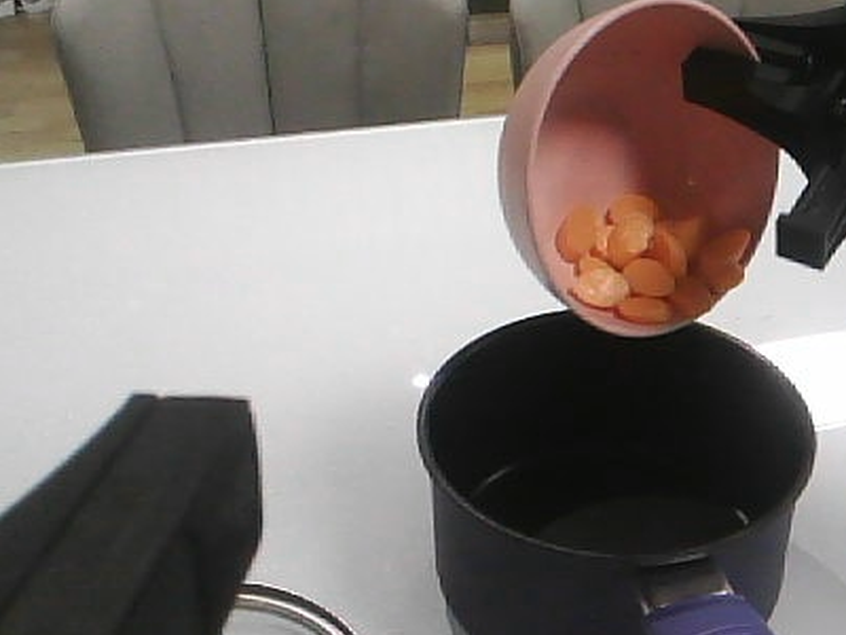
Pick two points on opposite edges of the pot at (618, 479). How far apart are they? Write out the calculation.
Actual span ≈ 14.5 cm
Edge pixels: (442, 586), (788, 539)
Span in the image = √((788 - 442)² + (586 - 539)²) = 349 px
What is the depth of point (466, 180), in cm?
84.0
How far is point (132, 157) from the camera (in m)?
0.859
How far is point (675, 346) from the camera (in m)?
0.500
